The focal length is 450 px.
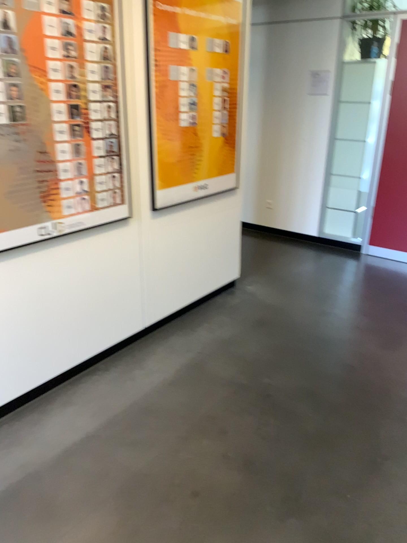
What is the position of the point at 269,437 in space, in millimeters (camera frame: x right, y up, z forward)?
(317, -815, 2148)

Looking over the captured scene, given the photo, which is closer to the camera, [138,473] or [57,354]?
[138,473]

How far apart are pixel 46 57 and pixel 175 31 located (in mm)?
884

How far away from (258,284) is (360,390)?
152 cm

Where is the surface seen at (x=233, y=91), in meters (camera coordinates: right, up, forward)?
(0.21, 1.19, 3.09)

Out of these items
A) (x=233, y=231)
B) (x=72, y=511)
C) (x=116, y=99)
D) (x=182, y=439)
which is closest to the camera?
(x=72, y=511)

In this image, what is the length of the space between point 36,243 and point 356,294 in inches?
102

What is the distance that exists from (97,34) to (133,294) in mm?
1437

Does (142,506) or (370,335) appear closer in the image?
(142,506)

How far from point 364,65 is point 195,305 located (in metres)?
2.85

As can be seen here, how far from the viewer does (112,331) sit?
2.71 m

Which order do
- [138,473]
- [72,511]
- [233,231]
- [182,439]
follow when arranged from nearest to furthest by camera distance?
[72,511] → [138,473] → [182,439] → [233,231]

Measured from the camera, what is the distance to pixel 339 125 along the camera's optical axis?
14.8ft

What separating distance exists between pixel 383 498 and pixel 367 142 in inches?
137

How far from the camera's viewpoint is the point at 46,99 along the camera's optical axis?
6.57 feet

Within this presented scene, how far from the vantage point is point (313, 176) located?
472 centimetres

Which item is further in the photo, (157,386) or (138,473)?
(157,386)

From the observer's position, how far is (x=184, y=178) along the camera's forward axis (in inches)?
114

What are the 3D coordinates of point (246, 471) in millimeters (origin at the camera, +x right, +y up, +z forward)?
(187, -886, 1950)

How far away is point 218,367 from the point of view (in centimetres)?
271

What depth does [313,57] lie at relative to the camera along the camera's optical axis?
4.39 meters

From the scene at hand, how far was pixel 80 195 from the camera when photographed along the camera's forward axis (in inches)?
89.4

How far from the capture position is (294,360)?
2.79 m
